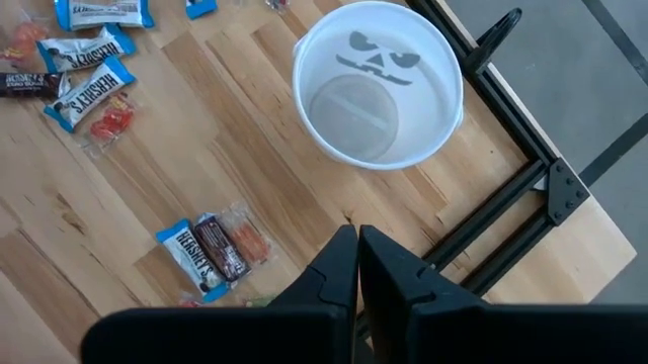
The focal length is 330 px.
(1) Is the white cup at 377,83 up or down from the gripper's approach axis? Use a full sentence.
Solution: In the end effector's frame, pointing straight at the white cup at 377,83 requires the gripper to move up.
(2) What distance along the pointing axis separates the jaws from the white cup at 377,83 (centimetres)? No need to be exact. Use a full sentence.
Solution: Only counting the approach direction, the white cup at 377,83 is forward of the fingertip plane by 31 centimetres.
